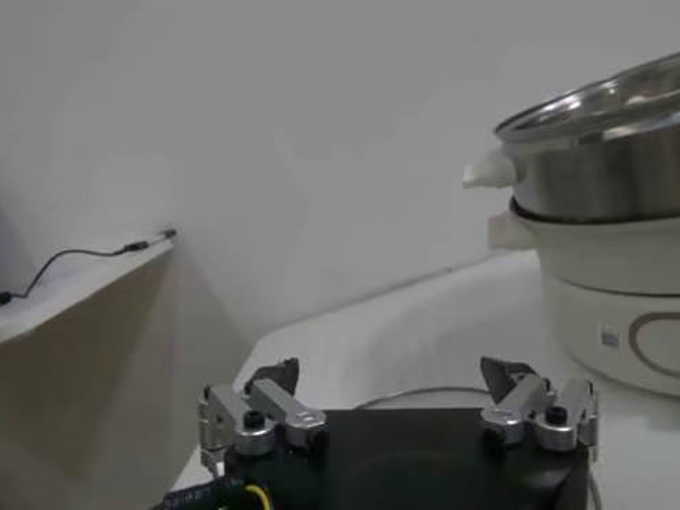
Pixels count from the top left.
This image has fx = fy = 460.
For this image, is the camera closer to point (441, 64) or not, when compared with the steamer at (668, 153)?
Answer:
Nope
Estimate depth: point (79, 193).
Answer:
Around 77.8 cm
Say the depth of point (475, 124).
Answer:
Around 67.2 cm
